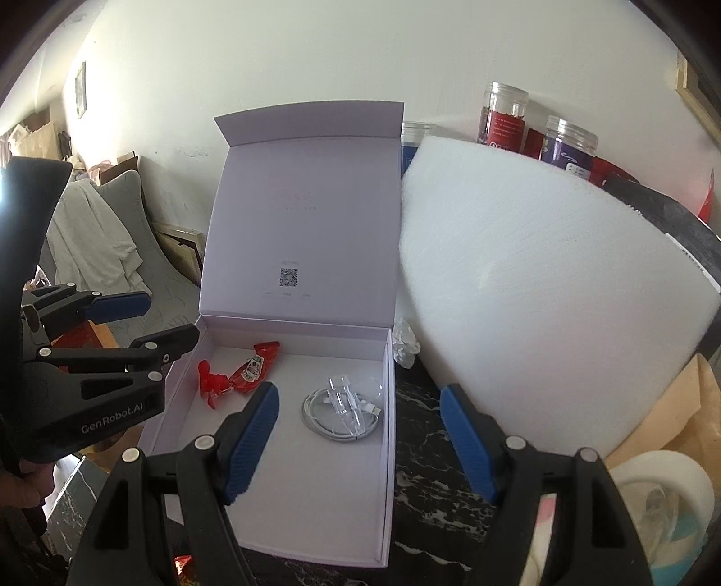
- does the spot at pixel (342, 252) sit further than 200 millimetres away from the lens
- yes
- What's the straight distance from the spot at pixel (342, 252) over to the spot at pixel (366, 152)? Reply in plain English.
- Taking depth into account, the spot at pixel (342, 252) and the spot at pixel (366, 152) are 126 millimetres apart.
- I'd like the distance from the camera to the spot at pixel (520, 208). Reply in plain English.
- The estimated depth of the spot at pixel (520, 208) from the camera is 167 millimetres.
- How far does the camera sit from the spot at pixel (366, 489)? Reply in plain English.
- The distance between the camera and the spot at pixel (366, 489) comes out to 211 millimetres.
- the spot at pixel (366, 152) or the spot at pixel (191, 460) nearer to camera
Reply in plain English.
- In the comparison between the spot at pixel (366, 152) and the spot at pixel (191, 460), the closer to the camera is the spot at pixel (191, 460).
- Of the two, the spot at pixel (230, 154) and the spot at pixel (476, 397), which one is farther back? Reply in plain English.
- Of the spot at pixel (230, 154) and the spot at pixel (476, 397), the more distant from the viewpoint is the spot at pixel (230, 154).
